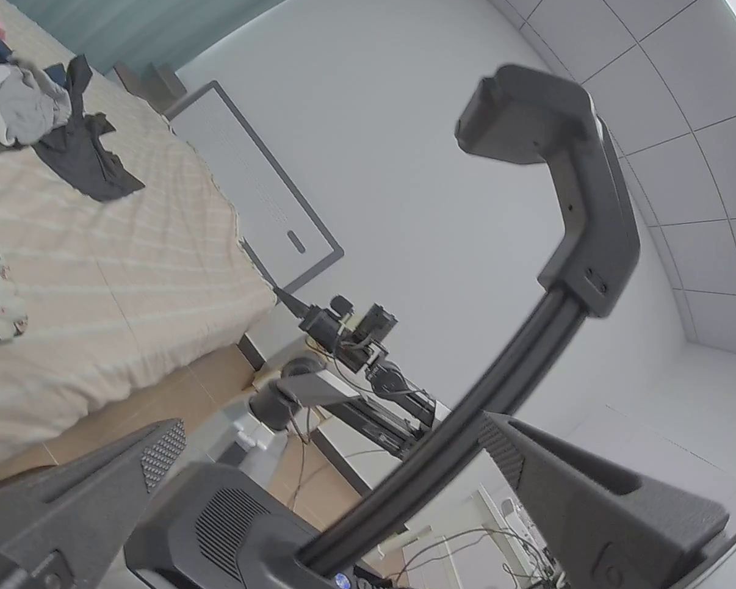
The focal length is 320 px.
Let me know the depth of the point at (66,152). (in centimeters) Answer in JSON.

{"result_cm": 49.7}

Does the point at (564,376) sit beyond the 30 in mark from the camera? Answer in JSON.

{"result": true}

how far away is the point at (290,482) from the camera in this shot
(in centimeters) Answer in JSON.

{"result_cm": 146.5}

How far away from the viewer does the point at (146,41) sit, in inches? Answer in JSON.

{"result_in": 49.5}

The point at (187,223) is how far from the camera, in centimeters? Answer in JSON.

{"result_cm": 109.4}

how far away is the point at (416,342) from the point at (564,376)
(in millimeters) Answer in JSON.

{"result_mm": 1143}

